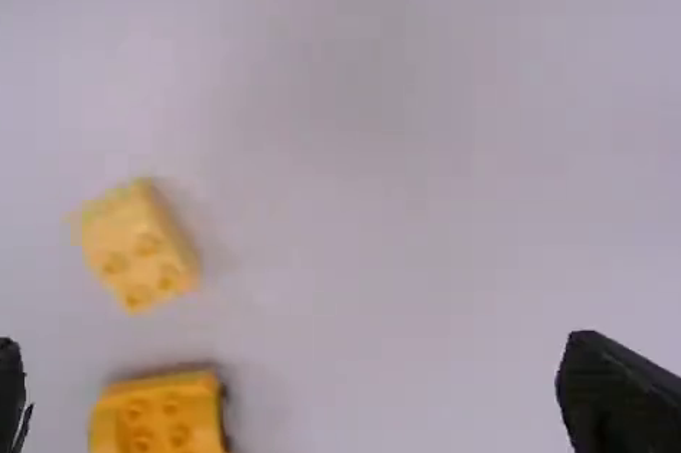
If this photo were flipped upside down, would the studded yellow block @ (x=138, y=245) appear below the car assembly?

yes

If I rotate the picture 270 degrees clockwise, is the gripper above or below the car assembly?

above

Would turning the camera left reduce the error in centring the car assembly?

yes

